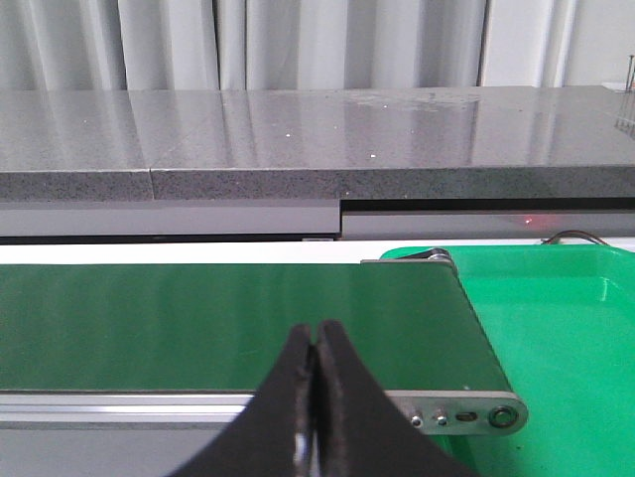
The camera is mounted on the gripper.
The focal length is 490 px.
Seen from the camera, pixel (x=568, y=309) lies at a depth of 46.3 centimeters.
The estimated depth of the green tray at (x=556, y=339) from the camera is 42.1 centimeters.
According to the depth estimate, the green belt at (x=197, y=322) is 34.0 centimeters from the camera.
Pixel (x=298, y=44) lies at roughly 110.5 centimeters from the camera.
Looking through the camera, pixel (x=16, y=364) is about 30.3 centimeters away.
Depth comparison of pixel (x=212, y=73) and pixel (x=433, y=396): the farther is pixel (x=212, y=73).
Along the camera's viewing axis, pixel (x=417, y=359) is 29.8 centimeters out.
